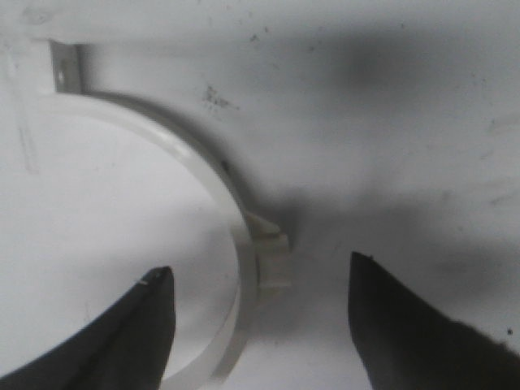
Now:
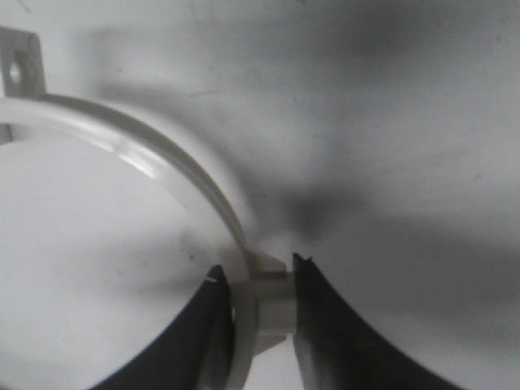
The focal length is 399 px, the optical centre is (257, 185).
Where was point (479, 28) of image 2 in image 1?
out of view
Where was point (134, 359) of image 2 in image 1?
on the gripper
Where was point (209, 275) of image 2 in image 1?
on the gripper
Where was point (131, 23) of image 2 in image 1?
out of view
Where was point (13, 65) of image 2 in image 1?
moved
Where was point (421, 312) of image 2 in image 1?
out of view
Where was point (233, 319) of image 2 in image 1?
on the gripper
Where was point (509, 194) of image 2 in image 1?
out of view
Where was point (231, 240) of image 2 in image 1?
moved
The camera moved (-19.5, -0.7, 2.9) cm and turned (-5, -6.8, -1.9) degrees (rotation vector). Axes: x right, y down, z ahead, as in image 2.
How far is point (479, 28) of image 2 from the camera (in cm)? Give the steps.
In image 1: out of view, so can't triangulate
Depth by eye ≈ 11.6 cm
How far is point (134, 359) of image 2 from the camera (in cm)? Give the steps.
In image 1: it moves with the camera, so can't triangulate
Depth by eye ≈ 7.1 cm
